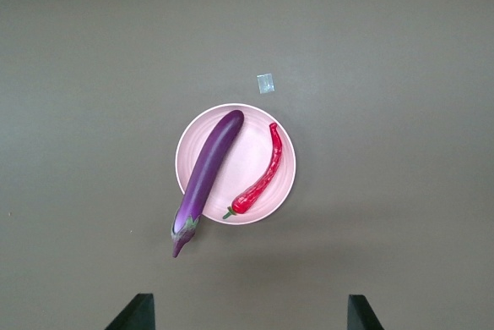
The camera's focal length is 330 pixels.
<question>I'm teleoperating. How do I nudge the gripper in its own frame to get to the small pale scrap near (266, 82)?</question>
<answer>left: 0.1 cm, then up: 18.6 cm, then forward: 39.6 cm</answer>
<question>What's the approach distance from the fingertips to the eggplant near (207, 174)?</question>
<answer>35.4 cm</answer>
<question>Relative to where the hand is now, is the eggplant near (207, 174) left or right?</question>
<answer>left</answer>
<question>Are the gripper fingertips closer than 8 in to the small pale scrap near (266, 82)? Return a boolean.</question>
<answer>false</answer>
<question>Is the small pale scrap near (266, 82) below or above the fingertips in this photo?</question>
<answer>above</answer>
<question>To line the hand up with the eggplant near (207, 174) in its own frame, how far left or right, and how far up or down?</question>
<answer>left: 9.3 cm, then up: 3.6 cm</answer>
